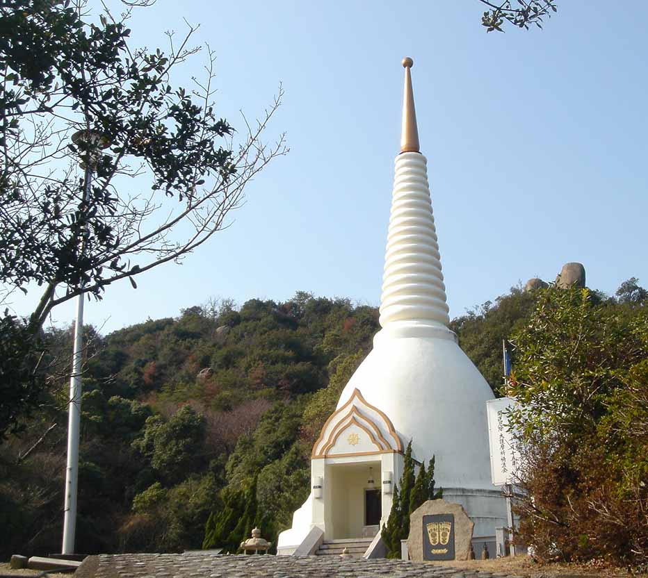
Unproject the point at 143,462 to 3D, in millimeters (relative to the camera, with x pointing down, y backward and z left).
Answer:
(8161, -38375, 8488)

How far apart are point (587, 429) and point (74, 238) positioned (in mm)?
9290

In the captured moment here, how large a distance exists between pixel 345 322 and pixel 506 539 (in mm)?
42368

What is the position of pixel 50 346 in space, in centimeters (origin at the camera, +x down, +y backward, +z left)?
(54, -762, 256)

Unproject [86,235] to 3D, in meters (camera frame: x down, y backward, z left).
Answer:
(-0.45, -6.92, 2.01)

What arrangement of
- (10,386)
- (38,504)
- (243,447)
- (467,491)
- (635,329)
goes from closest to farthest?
(10,386), (635,329), (467,491), (38,504), (243,447)

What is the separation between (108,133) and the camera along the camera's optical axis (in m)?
7.27

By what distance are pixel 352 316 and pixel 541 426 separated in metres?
45.6

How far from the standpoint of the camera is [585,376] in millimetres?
13289

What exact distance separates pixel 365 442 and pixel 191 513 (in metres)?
14.5

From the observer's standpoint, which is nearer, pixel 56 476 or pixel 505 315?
pixel 56 476

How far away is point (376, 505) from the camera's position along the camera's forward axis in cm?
2175

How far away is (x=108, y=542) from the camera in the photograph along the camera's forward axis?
32.9 metres

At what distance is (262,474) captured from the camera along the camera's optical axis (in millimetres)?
32375

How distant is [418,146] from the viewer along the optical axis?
26016 millimetres

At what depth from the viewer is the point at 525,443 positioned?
1375 cm

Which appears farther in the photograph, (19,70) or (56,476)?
(56,476)

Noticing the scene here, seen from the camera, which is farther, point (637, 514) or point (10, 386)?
point (637, 514)

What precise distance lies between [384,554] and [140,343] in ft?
138

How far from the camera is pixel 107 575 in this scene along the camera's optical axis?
418 inches

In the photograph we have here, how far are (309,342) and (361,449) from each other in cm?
3671

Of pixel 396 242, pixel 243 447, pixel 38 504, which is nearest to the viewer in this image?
pixel 396 242

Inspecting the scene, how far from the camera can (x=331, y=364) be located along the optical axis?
44906 millimetres
